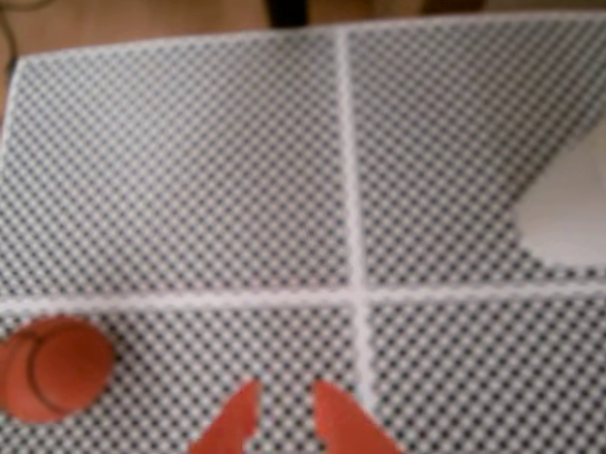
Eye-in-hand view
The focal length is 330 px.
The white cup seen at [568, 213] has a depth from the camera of seventeen centimetres.
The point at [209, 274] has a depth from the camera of twenty-two centimetres.
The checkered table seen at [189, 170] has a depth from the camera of twenty-three centimetres.
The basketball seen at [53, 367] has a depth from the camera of seventeen centimetres.
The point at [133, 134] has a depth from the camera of twenty-four centimetres.
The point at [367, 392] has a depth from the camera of twenty centimetres.
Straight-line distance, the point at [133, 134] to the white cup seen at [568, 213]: twenty-eight centimetres.
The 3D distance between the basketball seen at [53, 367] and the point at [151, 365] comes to six centimetres.
